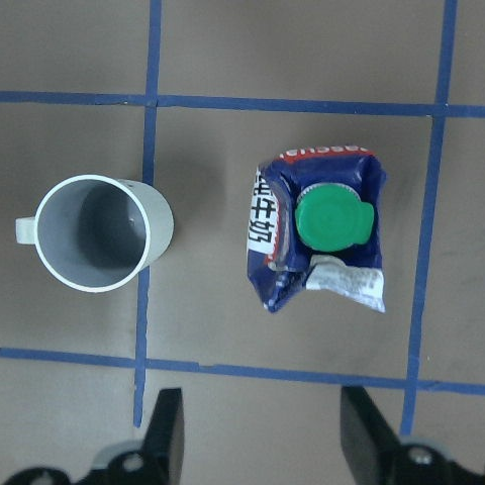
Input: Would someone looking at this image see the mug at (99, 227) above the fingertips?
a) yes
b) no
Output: a)
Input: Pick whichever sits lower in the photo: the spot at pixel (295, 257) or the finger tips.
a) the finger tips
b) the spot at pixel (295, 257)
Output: a)
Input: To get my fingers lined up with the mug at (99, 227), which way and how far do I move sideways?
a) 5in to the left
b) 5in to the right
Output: a)
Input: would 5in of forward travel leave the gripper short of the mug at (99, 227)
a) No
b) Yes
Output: b)
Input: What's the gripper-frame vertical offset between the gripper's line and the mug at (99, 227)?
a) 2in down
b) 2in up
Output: b)
